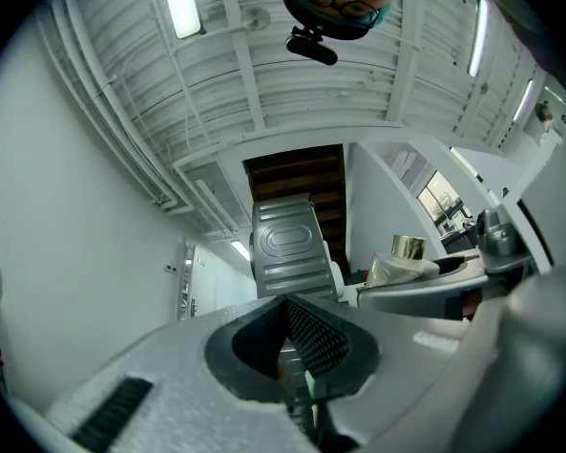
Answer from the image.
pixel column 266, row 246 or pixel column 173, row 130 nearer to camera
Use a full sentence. Checking pixel column 266, row 246 against pixel column 173, row 130, the one with less depth is pixel column 266, row 246.
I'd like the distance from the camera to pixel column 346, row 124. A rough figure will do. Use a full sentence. In this image, the depth of pixel column 346, row 124 is roughly 1.3 metres.
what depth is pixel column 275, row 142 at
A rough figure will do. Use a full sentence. The depth of pixel column 275, row 142 is 1.4 metres.
